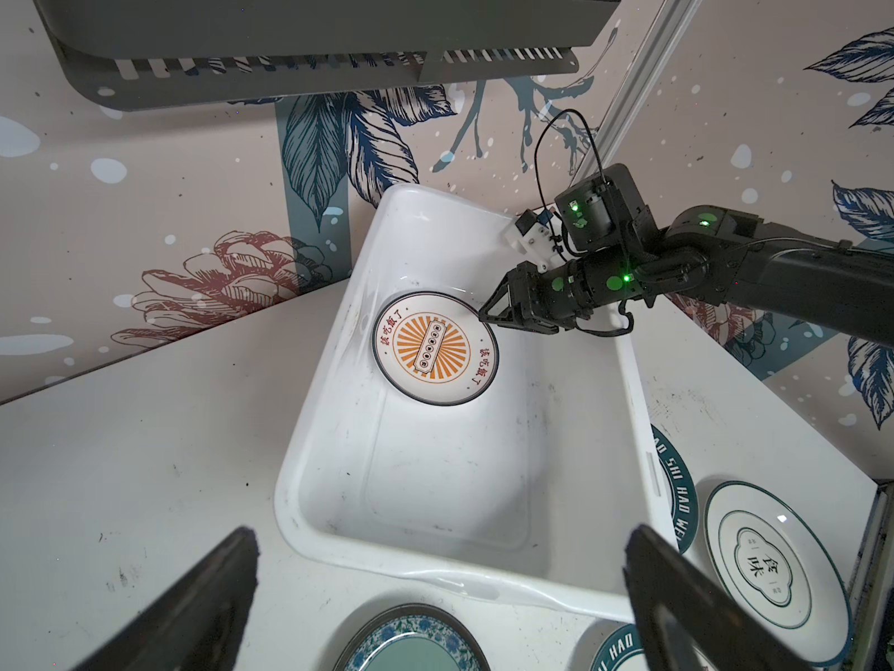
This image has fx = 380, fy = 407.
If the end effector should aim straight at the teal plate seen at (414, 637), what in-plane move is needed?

0.021 m to the left; 0.307 m down

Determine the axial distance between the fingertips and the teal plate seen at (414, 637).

0.131 m

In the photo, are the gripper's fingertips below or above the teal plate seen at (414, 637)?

above

